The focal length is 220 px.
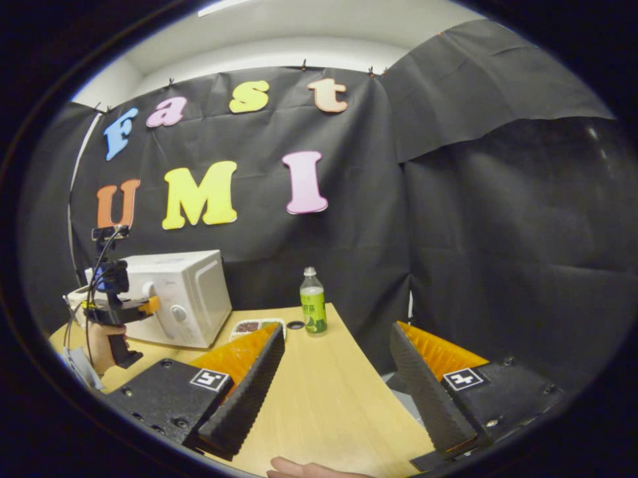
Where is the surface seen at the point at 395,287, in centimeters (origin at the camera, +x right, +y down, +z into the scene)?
(32.9, 24.0, 86.0)

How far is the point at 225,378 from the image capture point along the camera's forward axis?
0.07 m

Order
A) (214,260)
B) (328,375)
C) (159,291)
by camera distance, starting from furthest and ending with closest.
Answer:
1. (214,260)
2. (159,291)
3. (328,375)

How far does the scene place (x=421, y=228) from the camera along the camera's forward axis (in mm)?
759

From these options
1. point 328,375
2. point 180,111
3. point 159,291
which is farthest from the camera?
point 180,111

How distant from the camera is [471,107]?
433 mm

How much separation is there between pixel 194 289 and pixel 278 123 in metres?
0.81

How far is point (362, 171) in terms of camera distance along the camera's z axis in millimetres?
844

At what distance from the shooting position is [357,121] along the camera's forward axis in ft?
2.73

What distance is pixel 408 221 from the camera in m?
0.84

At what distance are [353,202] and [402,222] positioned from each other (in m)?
0.22

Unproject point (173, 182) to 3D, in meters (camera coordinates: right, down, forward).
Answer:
(-0.637, -0.282, 0.736)

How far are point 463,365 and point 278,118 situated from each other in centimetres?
104.6

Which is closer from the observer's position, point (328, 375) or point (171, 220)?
point (328, 375)

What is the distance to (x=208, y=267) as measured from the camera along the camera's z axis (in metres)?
0.55

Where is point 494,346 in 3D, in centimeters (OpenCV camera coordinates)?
(53.6, 37.4, 40.0)

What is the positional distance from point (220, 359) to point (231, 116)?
1051 millimetres

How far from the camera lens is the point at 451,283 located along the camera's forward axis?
2.012ft

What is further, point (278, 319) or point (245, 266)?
point (245, 266)

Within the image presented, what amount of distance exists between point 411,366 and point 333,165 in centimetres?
84.1

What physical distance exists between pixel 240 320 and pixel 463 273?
749 millimetres

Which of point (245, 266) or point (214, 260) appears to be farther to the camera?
point (245, 266)

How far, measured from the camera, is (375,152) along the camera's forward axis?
843mm
